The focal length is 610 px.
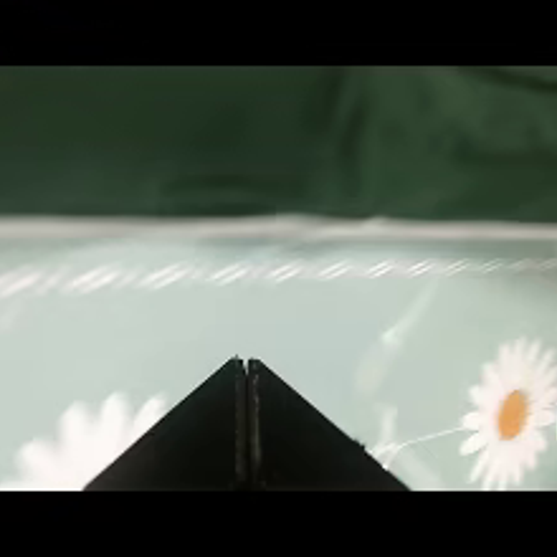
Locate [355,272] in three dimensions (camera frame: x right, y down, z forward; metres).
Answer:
(0.044, -0.004, 0.352)

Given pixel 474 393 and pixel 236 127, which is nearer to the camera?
pixel 236 127

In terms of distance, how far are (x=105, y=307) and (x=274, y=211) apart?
100mm

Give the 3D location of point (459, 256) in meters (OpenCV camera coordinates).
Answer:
(0.117, -0.014, 0.400)

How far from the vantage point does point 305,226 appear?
1.076 feet

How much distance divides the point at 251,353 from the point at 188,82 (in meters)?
0.139

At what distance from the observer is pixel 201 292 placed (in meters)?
0.299

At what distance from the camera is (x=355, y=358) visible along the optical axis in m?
0.361

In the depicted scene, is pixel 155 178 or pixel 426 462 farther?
pixel 426 462

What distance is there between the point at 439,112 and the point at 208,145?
0.517 feet

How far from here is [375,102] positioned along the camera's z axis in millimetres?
343

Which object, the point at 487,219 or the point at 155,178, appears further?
the point at 487,219

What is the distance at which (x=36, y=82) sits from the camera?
9.59 inches

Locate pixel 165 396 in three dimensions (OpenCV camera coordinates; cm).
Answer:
(-5.5, 5.8, 29.5)

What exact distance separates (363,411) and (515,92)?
0.757 feet

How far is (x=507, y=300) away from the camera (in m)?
0.433

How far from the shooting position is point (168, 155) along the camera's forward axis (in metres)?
0.279

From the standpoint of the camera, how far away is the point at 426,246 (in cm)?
38.2

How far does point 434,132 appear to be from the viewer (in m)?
0.371

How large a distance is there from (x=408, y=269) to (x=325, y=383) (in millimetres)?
88

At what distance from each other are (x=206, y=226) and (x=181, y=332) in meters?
0.053
